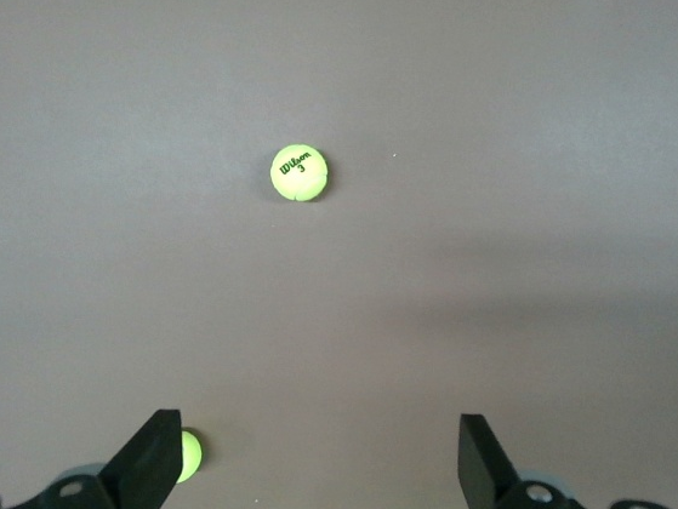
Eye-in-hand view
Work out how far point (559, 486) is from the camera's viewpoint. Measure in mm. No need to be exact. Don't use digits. Six hundred fifty-eight millimetres
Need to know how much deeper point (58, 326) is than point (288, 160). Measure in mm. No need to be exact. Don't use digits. Ninety-five millimetres
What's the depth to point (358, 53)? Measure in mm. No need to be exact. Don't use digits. Five hundred ninety millimetres
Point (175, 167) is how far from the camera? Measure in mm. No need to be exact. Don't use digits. Six hundred sixteen millimetres
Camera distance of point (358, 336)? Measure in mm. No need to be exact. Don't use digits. Six hundred thirty-nine millimetres
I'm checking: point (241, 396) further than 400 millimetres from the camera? Yes
